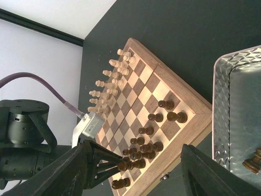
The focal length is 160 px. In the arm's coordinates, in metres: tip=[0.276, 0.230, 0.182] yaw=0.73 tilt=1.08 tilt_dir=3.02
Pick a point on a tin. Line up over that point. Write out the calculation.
Tin: at (228, 102)
Spot straight below the gripper: (241, 147)
Error right in the image ≈ -0.005 m
Error up in the image ≈ 0.059 m
Image right, in the arm's axes = (cos(yaw), sin(yaw)) = (cos(0.73), sin(0.73)) = (0.745, 0.667)
Image up, in the arm's axes = (-sin(yaw), cos(yaw)) = (-0.667, 0.745)
Move = error right × image right + error up × image up = -0.005 × (0.745, 0.667) + 0.059 × (-0.667, 0.745) = (-0.043, 0.041) m
Goal = tip + move = (0.276, 0.230) + (-0.043, 0.041) = (0.233, 0.271) m
Length of the move = √((-0.043)² + 0.041²) = 0.059 m
Already lined up (within 0.02 m)? 0.059 ≥ 0.02, so no
